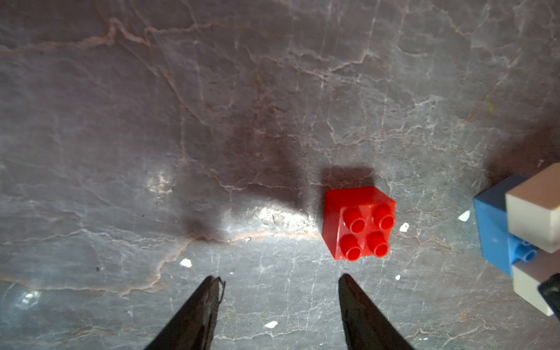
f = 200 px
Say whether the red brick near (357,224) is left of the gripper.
Nope
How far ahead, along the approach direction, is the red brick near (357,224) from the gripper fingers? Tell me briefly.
About 17 mm along the axis.
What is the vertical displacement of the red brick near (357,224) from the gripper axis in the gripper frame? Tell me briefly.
Estimate: 21 mm up.
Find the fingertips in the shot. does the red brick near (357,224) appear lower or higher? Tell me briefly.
In the shot, the red brick near (357,224) appears higher than the fingertips.
